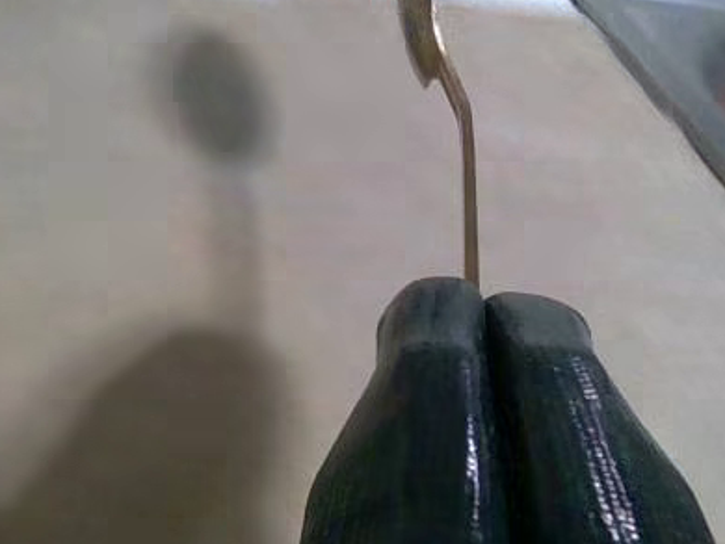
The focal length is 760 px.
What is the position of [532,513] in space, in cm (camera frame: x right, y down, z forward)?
(1.4, 2.0, 6.3)

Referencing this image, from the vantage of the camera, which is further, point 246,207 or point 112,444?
point 246,207

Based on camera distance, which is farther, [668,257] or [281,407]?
[668,257]

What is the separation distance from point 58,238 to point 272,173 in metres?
0.06

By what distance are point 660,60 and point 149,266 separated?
245 millimetres

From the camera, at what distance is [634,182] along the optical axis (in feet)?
0.77

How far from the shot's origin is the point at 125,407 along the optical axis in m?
0.15

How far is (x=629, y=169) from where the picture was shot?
24.1 cm

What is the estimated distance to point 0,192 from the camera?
185 millimetres

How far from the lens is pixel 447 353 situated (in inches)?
2.95

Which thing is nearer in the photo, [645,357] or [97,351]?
[97,351]

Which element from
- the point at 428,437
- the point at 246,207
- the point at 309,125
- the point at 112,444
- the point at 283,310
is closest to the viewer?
the point at 428,437

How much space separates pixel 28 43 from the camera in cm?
23.9

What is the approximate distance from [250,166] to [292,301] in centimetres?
5.2

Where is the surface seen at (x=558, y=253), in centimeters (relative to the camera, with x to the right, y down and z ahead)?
(5.3, -0.5, 20.1)

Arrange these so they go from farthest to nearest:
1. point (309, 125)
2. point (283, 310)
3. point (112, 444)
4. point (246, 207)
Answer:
point (309, 125) → point (246, 207) → point (283, 310) → point (112, 444)

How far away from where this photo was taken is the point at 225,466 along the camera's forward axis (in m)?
0.14

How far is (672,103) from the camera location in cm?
28.6

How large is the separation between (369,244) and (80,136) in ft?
0.28

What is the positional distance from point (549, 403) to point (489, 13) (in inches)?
11.17

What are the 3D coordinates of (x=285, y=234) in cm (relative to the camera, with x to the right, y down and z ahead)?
(-1.9, -1.0, 19.0)

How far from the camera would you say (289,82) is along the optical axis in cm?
24.6
